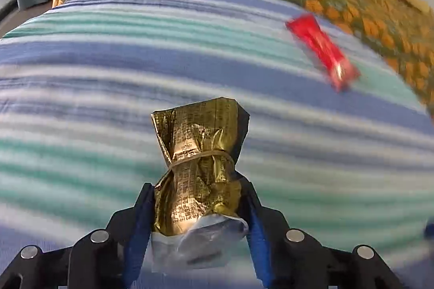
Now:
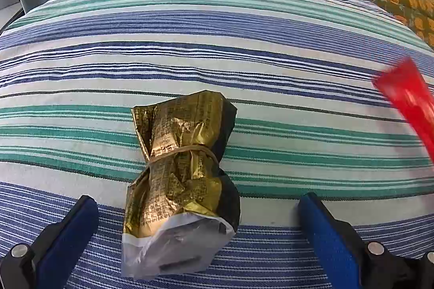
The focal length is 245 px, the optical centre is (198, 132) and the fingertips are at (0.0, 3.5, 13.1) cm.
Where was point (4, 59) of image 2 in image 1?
[2, 77]
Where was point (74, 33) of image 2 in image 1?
[78, 58]
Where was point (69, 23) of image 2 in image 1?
[73, 46]
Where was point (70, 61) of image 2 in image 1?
[76, 96]
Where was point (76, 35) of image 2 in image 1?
[81, 61]
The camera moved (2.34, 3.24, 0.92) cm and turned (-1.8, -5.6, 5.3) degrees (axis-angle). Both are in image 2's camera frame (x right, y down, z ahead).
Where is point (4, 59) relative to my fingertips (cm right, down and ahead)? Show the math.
Same point in image 1: (2, 77)
Lens distortion: too large to triangulate
Depth ≈ 19.3 cm
Right of the camera ≈ -21.0 cm
Down from the camera ≈ -7.9 cm
From the fingertips = (right, down, depth) − fingertips = (-21.0, -7.9, 19.3) − (0.0, 3.5, 13.1) = (-21.0, -11.4, 6.2) cm
Between the fingers? no
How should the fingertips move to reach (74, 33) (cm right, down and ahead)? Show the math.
Same point in image 1: (78, 58)
Lens distortion: too large to triangulate
Depth ≈ 20.7 cm
Right of the camera ≈ -12.4 cm
Down from the camera ≈ -9.9 cm
From the fingertips = (right, down, depth) − fingertips = (-12.4, -9.9, 20.7) − (0.0, 3.5, 13.1) = (-12.4, -13.4, 7.6) cm
Between the fingers? no
